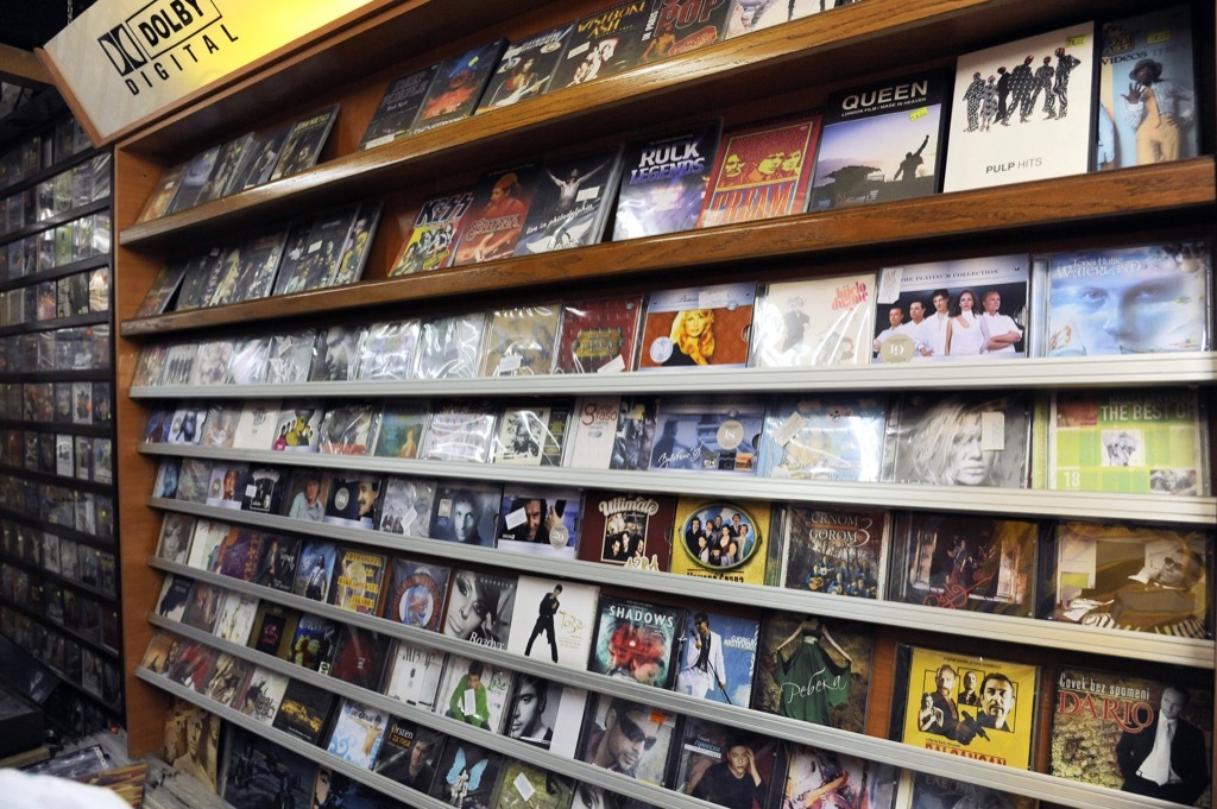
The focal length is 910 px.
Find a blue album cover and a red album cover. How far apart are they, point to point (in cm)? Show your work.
Blue album cover: at (707, 436), depth ≈ 106.5 cm
Red album cover: at (762, 171), depth ≈ 104.9 cm
Gap in the image plane ≈ 31.1 cm
Depth gap = 106.5 - 104.9 = 1.6 cm
Distance = √(gap in the image plane² + depth gap²) = √(31.1² + 1.6²) = 31.1 cm
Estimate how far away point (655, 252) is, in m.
1.050
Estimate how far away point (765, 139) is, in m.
1.063
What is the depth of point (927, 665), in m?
0.921
